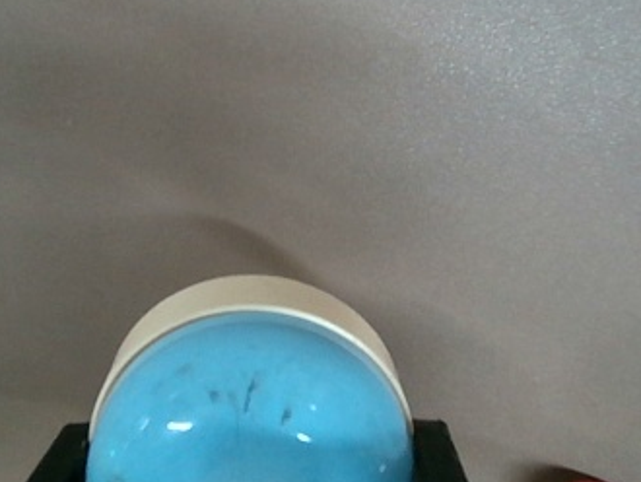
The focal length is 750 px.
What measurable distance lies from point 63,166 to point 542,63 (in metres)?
0.12

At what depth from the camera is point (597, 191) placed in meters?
0.18

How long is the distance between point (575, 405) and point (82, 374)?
0.409ft

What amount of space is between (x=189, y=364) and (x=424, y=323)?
7.8cm

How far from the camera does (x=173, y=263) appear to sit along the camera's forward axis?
7.23 inches

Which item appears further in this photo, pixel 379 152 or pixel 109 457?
pixel 379 152

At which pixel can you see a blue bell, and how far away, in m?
[249,473], 0.120 m

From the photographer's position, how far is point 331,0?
0.551 feet

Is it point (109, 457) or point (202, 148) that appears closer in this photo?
point (109, 457)

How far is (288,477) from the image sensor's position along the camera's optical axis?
12.2 cm

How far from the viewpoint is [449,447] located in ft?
0.48

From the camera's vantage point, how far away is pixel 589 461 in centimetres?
19.8

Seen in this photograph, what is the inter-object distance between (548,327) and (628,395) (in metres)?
0.03

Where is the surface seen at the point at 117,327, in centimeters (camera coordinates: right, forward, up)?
(-5.1, 18.8, -2.1)

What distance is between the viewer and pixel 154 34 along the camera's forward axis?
0.557ft

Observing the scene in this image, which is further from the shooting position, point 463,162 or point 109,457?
point 463,162

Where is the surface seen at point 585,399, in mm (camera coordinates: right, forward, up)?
(67, 194, -39)

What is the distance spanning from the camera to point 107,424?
12.9 cm
